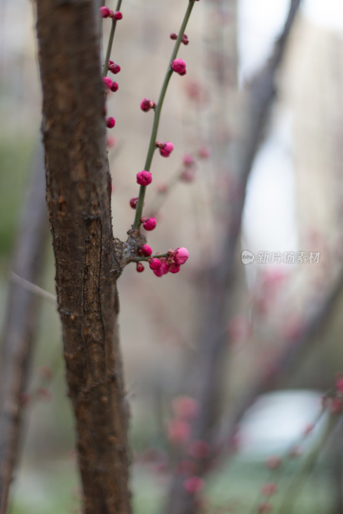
Before I do anything, I need to know how wide the cluster of pink buds located at x=161, y=261 is. In inches, please.
Answer: about 1.3 inches
Distance, the flower stem located at x=149, y=257 to the cluster of pink buds located at x=161, y=261 in inches?
Answer: about 0.3 inches
Estimate depth: the cluster of pink buds located at x=161, y=261. In inches, please.
Answer: about 18.1 inches
